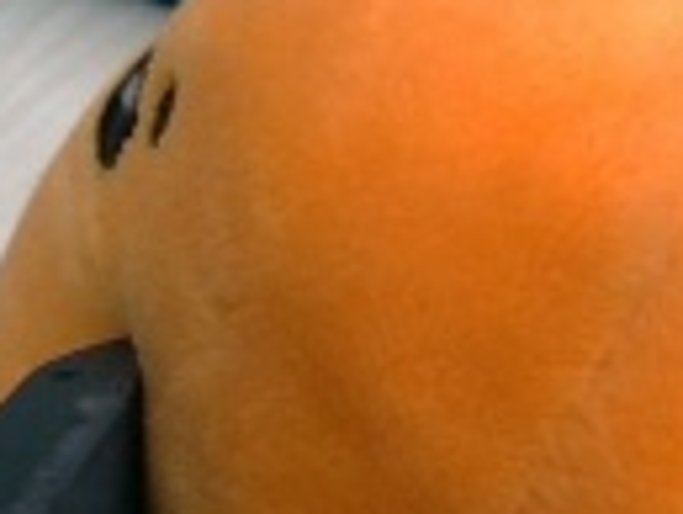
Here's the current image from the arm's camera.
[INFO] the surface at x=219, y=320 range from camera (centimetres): 7.8
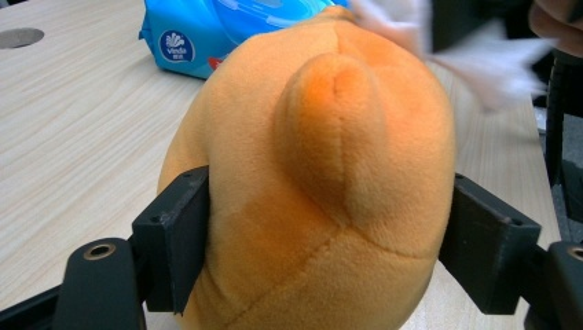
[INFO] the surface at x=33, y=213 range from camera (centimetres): 17.7
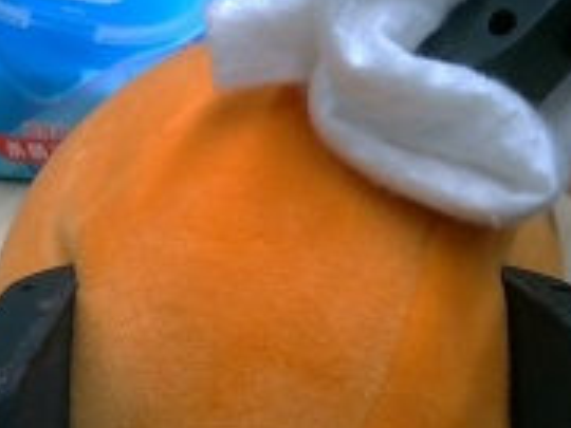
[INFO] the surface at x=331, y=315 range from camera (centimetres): 7.5
